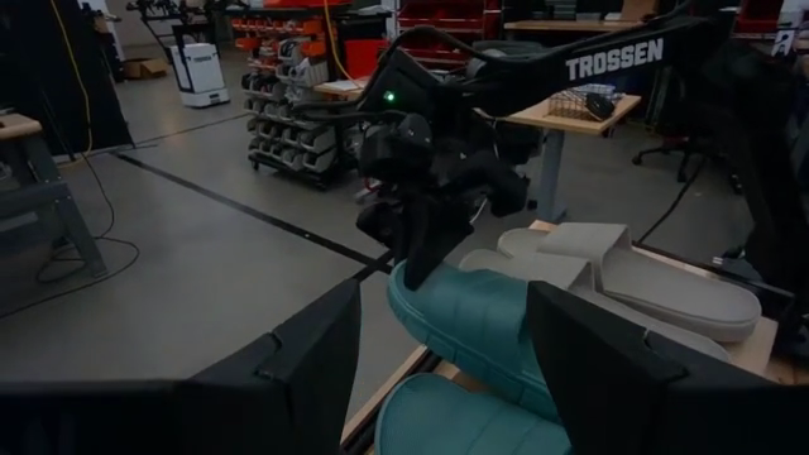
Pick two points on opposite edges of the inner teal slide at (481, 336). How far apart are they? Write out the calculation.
Real size ~ 7.9 cm
Endpoints: (461, 368), (518, 281)
Apparent size = sqrt((518 - 461)**2 + (368 - 281)**2) = 104 px
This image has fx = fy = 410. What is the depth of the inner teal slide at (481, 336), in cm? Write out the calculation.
Depth = focal length * real size / apparent size = 410 * 7.9 / 104 = 31.1 cm
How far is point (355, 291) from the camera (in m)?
0.101
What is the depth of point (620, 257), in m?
0.451
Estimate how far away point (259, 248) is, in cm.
240.7
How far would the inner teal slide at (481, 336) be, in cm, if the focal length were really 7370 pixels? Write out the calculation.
Depth = focal length * real size / apparent size = 7370 * 7.9 / 104 = 559.8 cm
